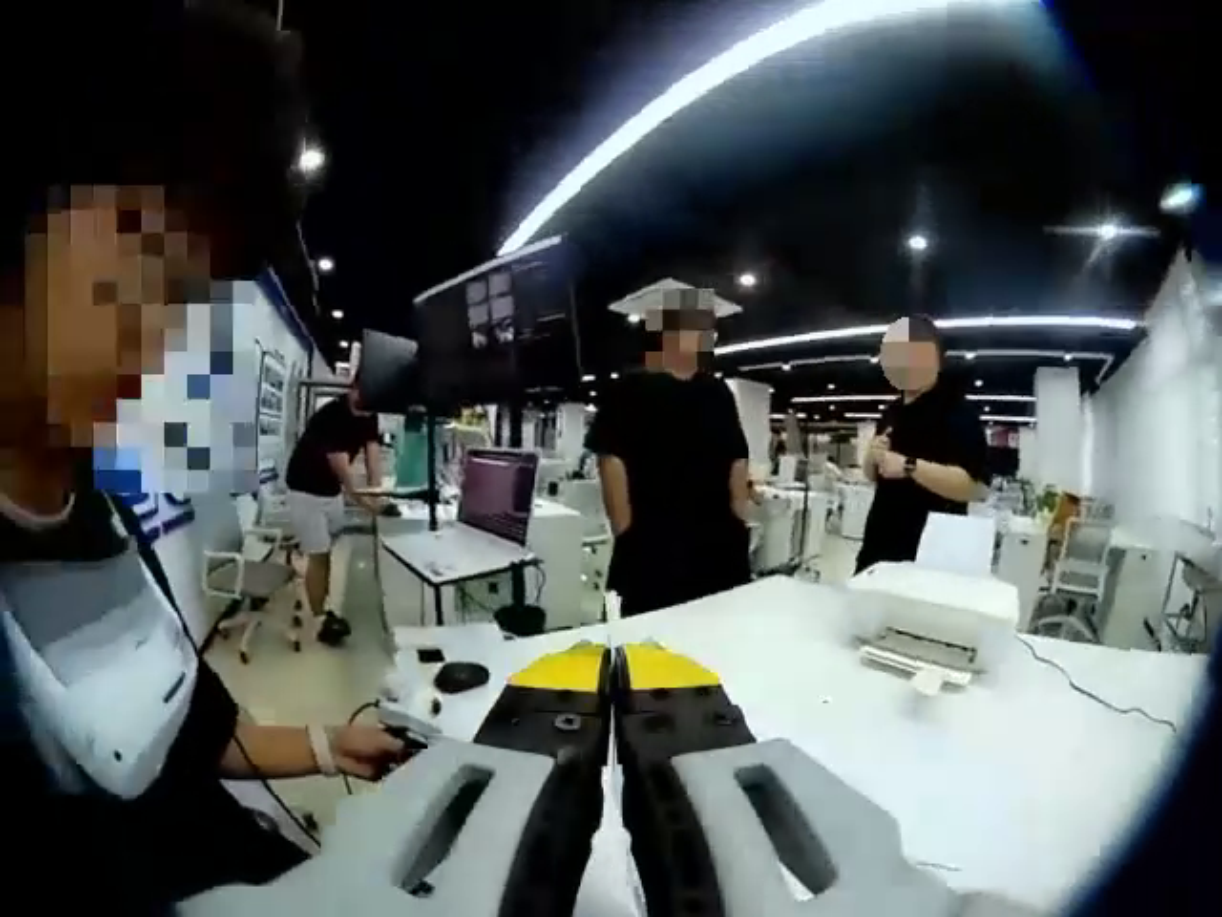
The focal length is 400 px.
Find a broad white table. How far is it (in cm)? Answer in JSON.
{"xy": [802, 688], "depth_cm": 57.1}
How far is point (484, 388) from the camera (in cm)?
95.6
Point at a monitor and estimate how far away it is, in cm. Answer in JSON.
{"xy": [493, 501], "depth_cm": 99.4}
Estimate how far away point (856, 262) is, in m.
2.583
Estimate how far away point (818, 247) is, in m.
2.540
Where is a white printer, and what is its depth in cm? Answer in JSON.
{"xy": [936, 608], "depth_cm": 56.8}
